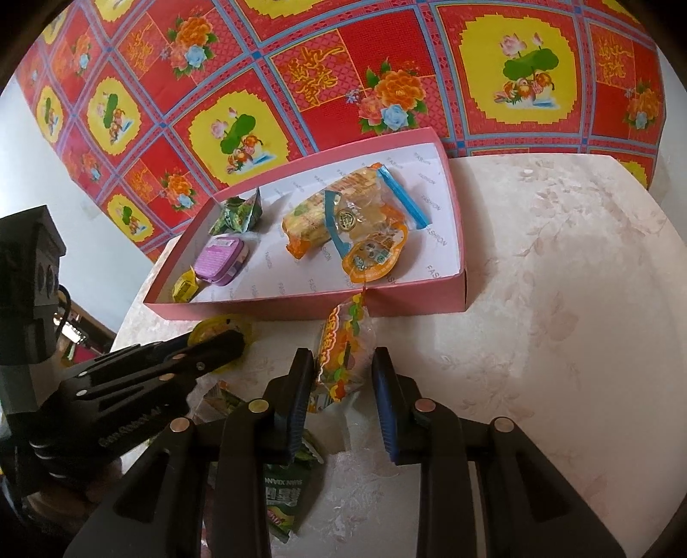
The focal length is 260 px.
dist point [345, 256] to point [244, 350]?
a: 9.2cm
b: 5.8cm
Answer: a
Please tell me the depth of point [479, 257] as seen from the camera.
a: 14.3cm
b: 46.7cm
c: 21.2cm
d: 31.5cm
Answer: a
Please tell me the depth of point [374, 402] as seen from the camera.
a: 11.7cm
b: 1.2cm
c: 5.5cm
d: 2.6cm
Answer: a
